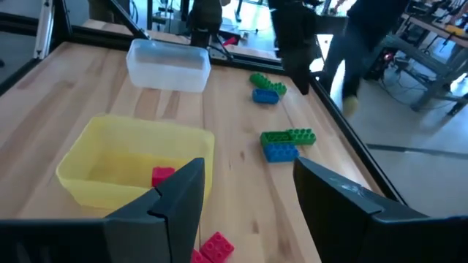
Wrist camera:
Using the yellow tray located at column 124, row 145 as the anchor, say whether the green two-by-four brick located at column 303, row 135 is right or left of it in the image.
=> Right.
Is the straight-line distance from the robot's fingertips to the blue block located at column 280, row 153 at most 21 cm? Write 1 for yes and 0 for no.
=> 0
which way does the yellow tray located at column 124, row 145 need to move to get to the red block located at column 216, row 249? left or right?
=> Right.
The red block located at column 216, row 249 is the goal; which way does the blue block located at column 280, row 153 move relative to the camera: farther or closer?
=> Closer.
